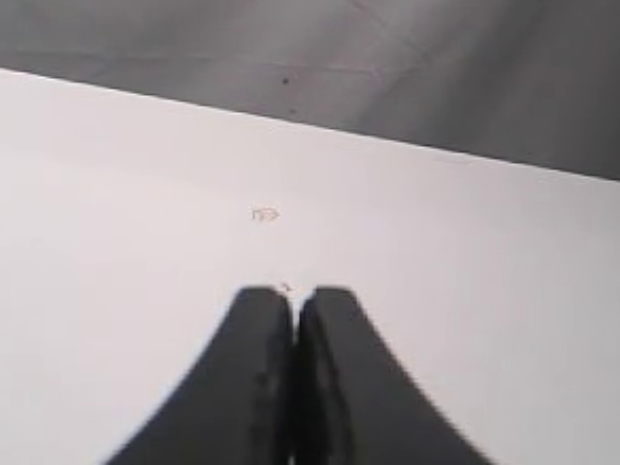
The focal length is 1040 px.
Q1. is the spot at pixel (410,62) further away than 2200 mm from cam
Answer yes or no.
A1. no

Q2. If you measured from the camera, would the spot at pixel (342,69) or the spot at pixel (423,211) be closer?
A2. the spot at pixel (423,211)

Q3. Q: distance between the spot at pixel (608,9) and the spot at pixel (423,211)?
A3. 544 mm

